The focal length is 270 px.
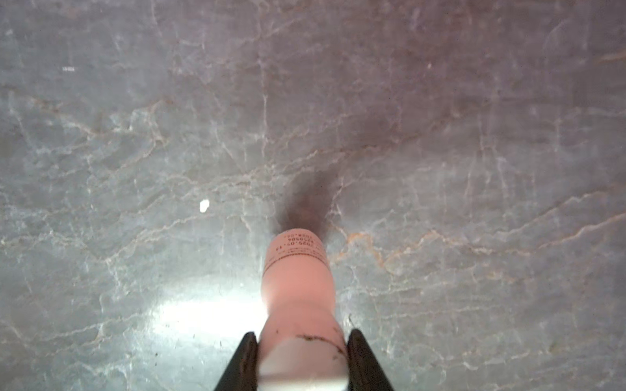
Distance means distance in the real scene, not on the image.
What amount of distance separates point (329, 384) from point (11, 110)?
20.6cm

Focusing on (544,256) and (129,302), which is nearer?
(129,302)

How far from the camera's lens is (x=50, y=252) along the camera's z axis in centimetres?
15.4

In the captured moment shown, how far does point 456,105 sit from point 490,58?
3.0 cm

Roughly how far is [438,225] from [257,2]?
0.528 ft

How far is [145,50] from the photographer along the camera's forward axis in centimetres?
13.9

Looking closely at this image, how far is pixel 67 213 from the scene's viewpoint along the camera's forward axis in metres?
0.150

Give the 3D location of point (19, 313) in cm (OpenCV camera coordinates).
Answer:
(-18.9, 7.1, 15.9)

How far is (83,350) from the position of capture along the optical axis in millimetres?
168

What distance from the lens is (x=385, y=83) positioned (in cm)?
15.4

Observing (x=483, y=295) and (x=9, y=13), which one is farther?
(x=483, y=295)

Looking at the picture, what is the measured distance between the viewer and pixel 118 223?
0.506 feet

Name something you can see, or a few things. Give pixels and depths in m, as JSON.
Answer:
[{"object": "upright white bottle", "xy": [298, 278], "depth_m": 0.109}]

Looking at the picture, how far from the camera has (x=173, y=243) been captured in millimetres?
160

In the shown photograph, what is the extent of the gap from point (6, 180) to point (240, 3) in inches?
6.47

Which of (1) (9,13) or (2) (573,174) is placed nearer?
(1) (9,13)

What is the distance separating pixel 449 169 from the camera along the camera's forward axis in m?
0.167

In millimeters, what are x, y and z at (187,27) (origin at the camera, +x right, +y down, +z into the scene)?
(-67, -84, 139)
